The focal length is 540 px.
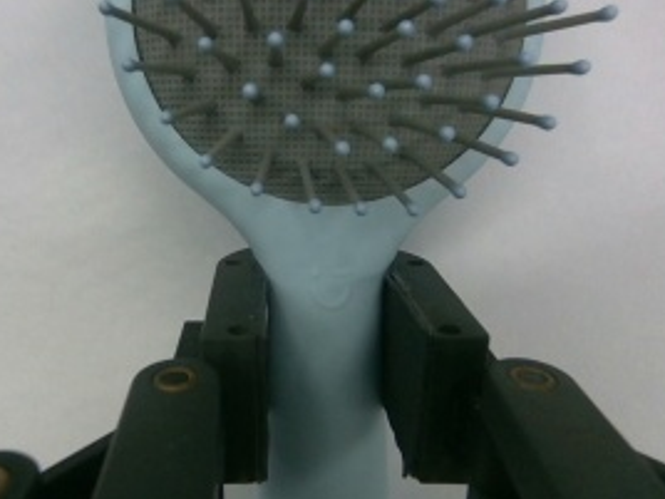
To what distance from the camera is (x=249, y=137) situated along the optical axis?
8.2 cm

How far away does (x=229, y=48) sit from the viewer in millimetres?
78

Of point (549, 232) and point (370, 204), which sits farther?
point (549, 232)

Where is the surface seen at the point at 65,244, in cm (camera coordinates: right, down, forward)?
(-6.7, -0.1, 12.8)

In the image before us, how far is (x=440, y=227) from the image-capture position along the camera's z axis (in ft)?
0.442

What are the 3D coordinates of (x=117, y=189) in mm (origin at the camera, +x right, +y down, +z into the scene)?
(-54, -15, 130)

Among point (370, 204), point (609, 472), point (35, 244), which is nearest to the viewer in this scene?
point (609, 472)

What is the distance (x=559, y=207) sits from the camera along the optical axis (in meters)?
0.137

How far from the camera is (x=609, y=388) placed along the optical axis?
0.136 meters

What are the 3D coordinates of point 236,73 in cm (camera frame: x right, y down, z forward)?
(-1.4, -2.6, 7.9)

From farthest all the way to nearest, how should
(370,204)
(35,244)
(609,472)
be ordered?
1. (35,244)
2. (370,204)
3. (609,472)

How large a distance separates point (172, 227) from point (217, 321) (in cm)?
6.1

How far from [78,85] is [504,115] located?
0.341ft

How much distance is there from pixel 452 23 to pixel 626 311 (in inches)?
3.62

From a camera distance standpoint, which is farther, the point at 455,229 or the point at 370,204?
the point at 455,229

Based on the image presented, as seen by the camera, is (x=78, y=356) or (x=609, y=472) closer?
(x=609, y=472)

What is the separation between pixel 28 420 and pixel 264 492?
2.83 inches

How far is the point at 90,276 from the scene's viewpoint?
12.9 centimetres

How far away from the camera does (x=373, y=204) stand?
0.282 ft

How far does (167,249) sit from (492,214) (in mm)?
80

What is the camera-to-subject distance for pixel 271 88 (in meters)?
0.080

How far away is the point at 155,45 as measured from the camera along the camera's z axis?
78mm

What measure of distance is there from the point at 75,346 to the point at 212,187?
0.071 metres
